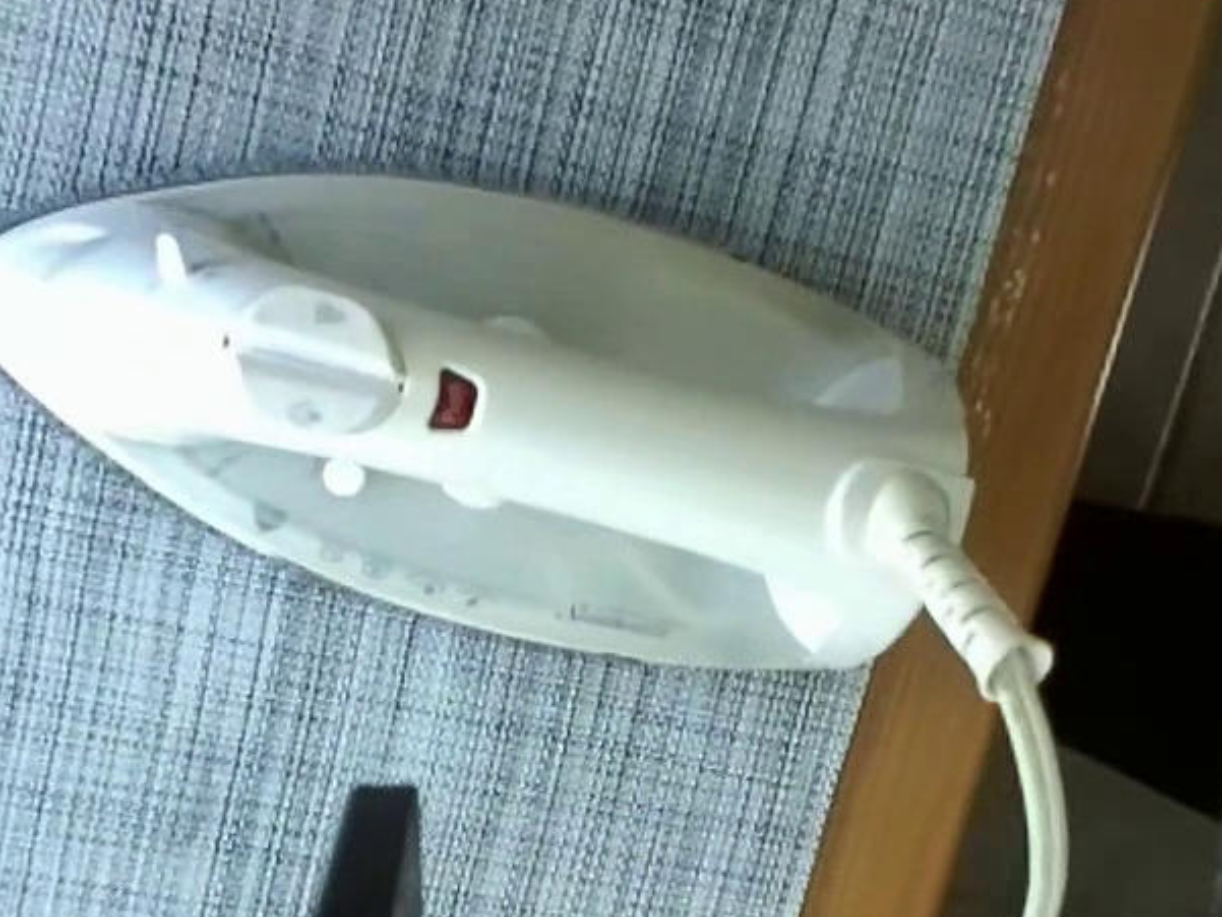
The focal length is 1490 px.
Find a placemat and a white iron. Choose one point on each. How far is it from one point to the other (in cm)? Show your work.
Placemat: at (7, 720), depth ≈ 39.6 cm
White iron: at (466, 389), depth ≈ 27.8 cm
Offset in the image plane ≈ 14.5 cm
Depth offset = 39.6 - 27.8 = 11.8 cm
Total distance = sqrt(offset in the image plane^2 + depth offset^2) = sqrt(14.5^2 + 11.8^2) = 18.7 cm
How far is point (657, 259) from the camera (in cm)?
37.0
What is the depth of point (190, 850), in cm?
41.1
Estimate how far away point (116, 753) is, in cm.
40.3
